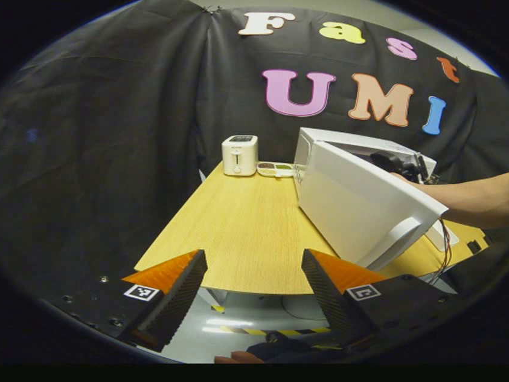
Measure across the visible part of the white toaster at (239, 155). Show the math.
Actual size ≈ 13.3 cm
Edges: (222, 155), (258, 155)
Size in pixels = 258 - 222 = 36 px
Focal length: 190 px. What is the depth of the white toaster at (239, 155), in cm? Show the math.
Depth = focal length · actual size / size in pixels = 190 · 13.3 / 36 = 70.2 cm
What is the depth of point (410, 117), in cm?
66.9
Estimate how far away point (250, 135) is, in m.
0.855
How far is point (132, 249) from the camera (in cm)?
59.7
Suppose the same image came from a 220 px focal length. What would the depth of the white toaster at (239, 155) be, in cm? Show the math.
Depth = focal length · actual size / size in pixels = 220 · 13.3 / 36 = 81.3 cm
